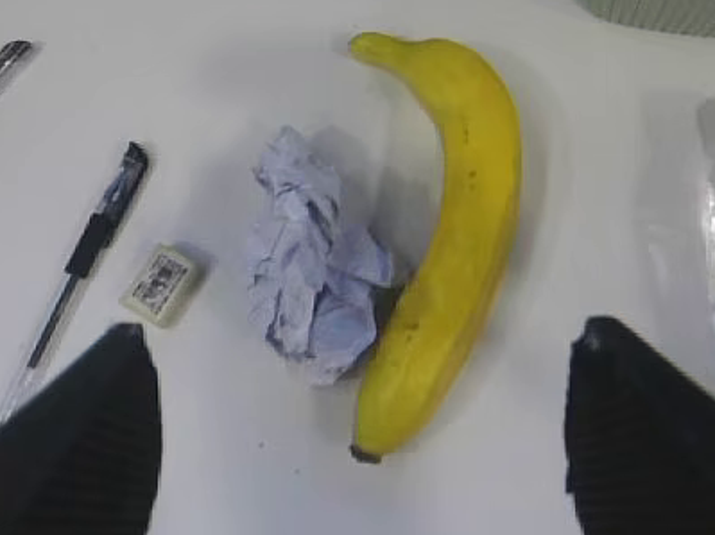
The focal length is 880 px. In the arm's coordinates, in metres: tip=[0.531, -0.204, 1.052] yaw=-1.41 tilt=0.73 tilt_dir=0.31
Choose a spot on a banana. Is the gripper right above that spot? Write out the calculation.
Banana: at (452, 233)
Going straight down, the gripper lands at: (426, 395)
Gap right in the image ≈ 0.012 m
Gap up in the image ≈ 0.064 m
Image right, in the arm's axes = (cos(yaw), sin(yaw)) = (cos(-1.41), sin(-1.41)) = (0.160, -0.987)
Image up, in the arm's axes = (-sin(yaw), cos(yaw)) = (0.987, 0.160)
Move = gap right × image right + gap up × image up = 0.012 × (0.160, -0.987) + 0.064 × (0.987, 0.160) = (0.065, -0.002) m
Target = tip + move = (0.531, -0.204) + (0.065, -0.002) = (0.596, -0.206) m
Length of the move = √(0.065² + (-0.002)²) = 0.065 m
Lined up (within 0.02 m)? 0.065 ≥ 0.02, so no
